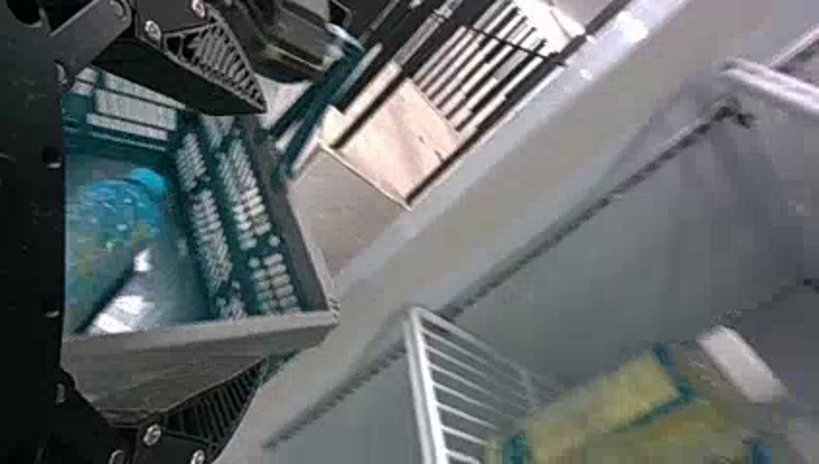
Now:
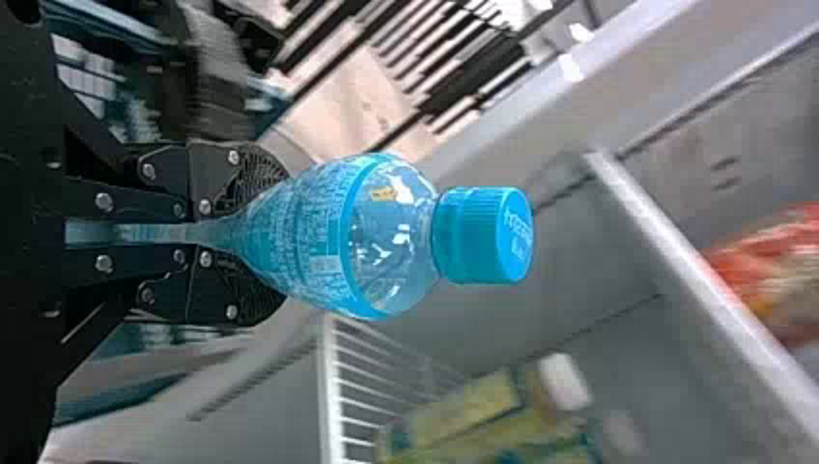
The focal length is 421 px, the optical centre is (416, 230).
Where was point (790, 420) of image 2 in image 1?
out of view
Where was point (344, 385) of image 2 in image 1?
[440, 390]
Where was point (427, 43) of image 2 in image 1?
[472, 81]
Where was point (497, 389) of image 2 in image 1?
[641, 375]
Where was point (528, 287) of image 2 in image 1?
[642, 272]
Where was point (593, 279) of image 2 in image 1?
[723, 259]
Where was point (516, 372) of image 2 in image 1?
[664, 350]
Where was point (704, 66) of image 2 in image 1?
out of view
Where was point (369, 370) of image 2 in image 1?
[463, 375]
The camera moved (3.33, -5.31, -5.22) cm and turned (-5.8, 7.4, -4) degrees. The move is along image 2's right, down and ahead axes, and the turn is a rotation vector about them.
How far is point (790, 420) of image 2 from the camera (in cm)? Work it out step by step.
Match in image 1: out of view, so can't triangulate
Estimated depth ≈ 18.6 cm
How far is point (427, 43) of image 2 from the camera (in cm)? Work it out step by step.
Match in image 1: (472, 81)
Lens distortion: small
Corrected for the turn = (472, 81) rotated by (5.8, -7.4, 4) degrees = (431, 36)
Shift in y = 36 - 43 = -7 px, too small to triangulate
Estimated depth ≈ 342.7 cm
